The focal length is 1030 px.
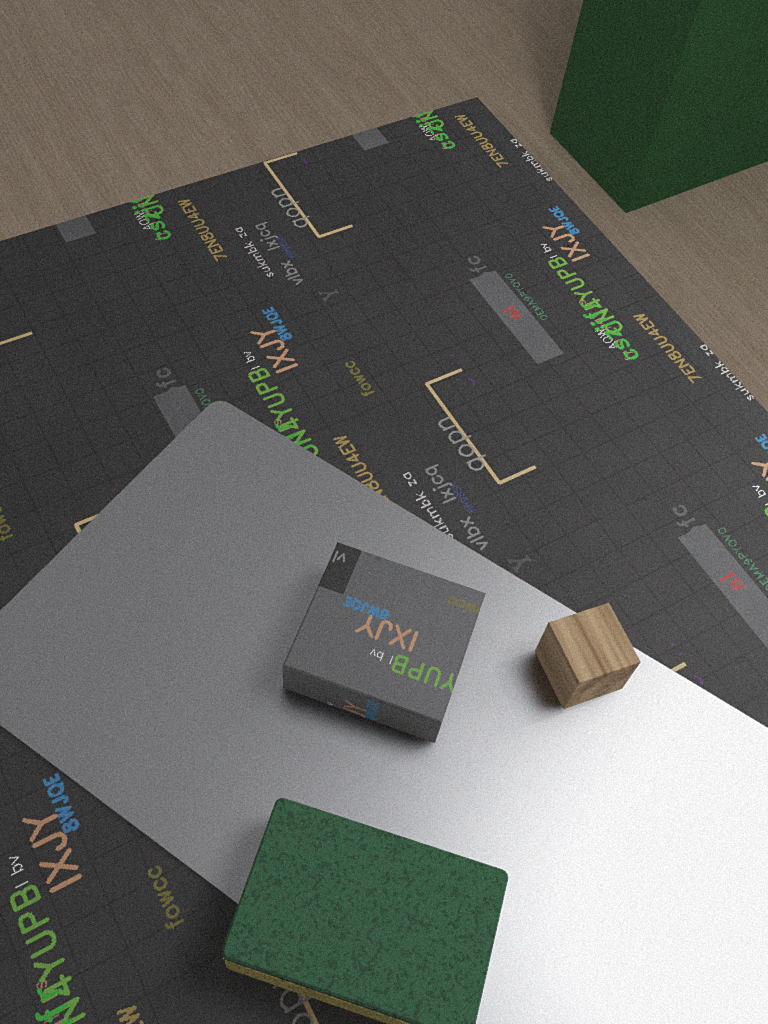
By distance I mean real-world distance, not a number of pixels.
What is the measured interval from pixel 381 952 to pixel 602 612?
19.2cm

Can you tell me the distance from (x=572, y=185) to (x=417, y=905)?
1809 millimetres

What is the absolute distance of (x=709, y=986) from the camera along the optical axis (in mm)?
452

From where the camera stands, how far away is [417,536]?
0.56 meters

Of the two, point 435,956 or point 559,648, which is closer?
point 435,956

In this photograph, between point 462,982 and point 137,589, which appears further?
point 137,589

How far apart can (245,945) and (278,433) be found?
283 mm

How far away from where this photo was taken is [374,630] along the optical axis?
50.1cm

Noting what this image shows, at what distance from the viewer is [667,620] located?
55.0cm

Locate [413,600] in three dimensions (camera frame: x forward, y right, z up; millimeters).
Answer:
(512, 15, -44)

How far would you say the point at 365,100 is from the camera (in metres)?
2.10

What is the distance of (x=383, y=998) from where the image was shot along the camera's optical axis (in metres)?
0.41

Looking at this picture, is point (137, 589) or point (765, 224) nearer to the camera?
point (137, 589)

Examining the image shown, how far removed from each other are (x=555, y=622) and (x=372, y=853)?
143 millimetres

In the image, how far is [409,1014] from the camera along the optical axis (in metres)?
0.41

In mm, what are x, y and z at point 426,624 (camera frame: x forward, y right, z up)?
(505, 21, -55)

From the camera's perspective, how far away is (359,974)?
416mm
